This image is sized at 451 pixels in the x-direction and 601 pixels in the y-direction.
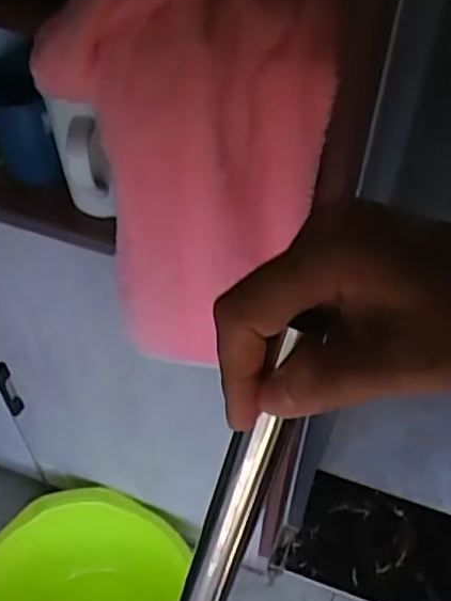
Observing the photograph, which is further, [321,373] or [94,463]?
[94,463]

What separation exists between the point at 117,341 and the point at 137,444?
0.751 ft

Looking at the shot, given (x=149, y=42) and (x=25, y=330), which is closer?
(x=149, y=42)

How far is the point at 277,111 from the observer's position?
0.49m

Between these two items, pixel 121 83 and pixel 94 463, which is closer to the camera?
pixel 121 83

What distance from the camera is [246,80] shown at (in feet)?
1.57

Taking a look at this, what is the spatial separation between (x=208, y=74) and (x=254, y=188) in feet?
0.28

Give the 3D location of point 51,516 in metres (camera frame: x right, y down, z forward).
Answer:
(-0.290, 0.361, 1.113)

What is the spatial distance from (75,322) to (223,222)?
334 millimetres

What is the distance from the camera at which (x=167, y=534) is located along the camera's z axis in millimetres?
1133

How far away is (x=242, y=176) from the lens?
1.692ft

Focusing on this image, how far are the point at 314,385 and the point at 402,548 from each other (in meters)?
1.18

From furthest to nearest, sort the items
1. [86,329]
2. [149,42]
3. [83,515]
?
1. [83,515]
2. [86,329]
3. [149,42]

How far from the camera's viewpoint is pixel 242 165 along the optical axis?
0.51 m

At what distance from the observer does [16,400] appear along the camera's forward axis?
998 mm

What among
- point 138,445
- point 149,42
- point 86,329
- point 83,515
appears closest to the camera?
point 149,42

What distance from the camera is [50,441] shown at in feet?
3.48

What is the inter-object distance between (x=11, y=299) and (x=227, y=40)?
0.47 metres

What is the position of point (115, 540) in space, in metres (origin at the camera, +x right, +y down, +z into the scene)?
(-0.188, 0.412, 1.137)

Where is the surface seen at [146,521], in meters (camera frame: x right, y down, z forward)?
(-0.133, 0.375, 1.129)

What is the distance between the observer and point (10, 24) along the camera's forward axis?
0.56 m

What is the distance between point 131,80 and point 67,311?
36.7 centimetres

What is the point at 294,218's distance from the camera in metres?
0.54
